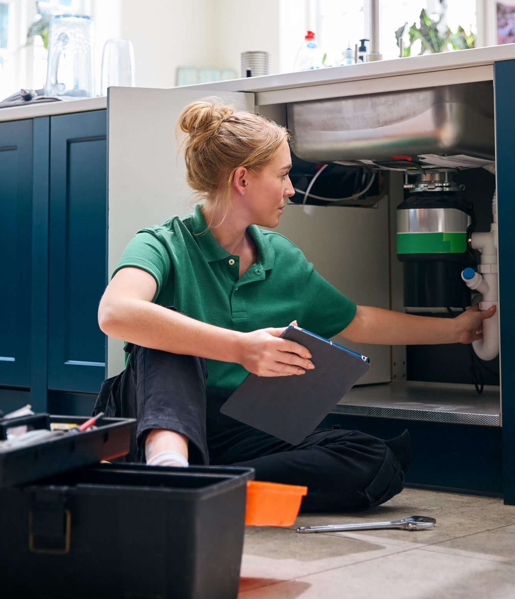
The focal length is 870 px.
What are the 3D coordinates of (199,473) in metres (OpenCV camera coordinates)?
(-0.07, 0.21, 1.03)

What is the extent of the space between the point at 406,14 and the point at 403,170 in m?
4.08

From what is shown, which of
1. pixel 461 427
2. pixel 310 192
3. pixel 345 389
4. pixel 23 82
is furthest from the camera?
pixel 23 82

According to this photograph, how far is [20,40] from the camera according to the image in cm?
555

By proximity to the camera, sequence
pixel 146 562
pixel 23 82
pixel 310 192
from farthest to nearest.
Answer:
pixel 23 82
pixel 310 192
pixel 146 562

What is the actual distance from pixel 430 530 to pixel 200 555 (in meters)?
0.61

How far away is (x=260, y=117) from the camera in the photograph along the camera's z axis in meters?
1.68

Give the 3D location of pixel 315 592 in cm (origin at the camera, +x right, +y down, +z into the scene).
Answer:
(7, 37, 109)

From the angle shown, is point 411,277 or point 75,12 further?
point 75,12

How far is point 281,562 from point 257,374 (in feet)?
0.93

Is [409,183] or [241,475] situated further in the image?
[409,183]

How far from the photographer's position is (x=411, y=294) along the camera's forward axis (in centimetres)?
201

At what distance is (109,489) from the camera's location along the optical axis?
944 millimetres

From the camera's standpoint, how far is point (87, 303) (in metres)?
2.16

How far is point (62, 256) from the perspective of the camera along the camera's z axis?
2.21m

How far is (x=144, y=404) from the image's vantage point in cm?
134

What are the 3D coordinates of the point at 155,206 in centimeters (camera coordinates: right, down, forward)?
(-23, -21, 193)

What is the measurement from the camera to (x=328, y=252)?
86.0 inches

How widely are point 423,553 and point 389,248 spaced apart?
47.3 inches

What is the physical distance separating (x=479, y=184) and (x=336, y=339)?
57 cm

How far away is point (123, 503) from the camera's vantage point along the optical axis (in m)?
0.94

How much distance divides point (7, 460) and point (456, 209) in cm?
130

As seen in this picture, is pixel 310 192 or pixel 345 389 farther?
pixel 310 192
